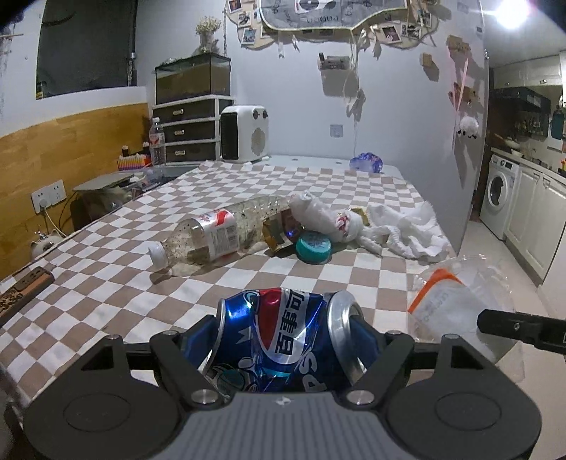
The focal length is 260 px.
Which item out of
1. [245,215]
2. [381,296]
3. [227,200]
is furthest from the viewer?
[227,200]

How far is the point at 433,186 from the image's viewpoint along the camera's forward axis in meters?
1.008

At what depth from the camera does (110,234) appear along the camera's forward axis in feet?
1.467

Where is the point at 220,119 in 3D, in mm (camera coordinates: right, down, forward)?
(-223, -498, 832)

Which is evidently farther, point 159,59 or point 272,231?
point 159,59

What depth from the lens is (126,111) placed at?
1030mm

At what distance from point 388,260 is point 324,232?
10.3 centimetres

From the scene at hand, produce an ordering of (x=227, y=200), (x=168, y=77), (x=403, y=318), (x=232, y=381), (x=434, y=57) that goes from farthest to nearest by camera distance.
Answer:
(x=168, y=77), (x=434, y=57), (x=227, y=200), (x=403, y=318), (x=232, y=381)

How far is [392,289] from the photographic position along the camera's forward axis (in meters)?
0.306

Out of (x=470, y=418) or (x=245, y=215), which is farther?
(x=245, y=215)

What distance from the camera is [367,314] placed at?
0.888 ft

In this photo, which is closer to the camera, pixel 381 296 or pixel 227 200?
pixel 381 296

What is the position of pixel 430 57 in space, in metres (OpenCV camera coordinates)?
(0.608, -0.828, 0.718)

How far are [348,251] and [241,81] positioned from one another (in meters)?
1.056

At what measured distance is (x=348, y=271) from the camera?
341mm

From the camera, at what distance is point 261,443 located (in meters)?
0.045

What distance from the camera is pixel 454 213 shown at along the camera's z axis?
3.380ft

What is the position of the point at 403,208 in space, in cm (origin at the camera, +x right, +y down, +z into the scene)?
(27.4, -11.3, 55.1)

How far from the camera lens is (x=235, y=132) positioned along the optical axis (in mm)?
838

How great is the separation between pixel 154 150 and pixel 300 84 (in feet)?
2.281

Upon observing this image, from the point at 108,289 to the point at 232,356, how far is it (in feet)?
0.906

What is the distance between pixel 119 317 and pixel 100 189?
77.9 centimetres

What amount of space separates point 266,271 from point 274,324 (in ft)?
0.716
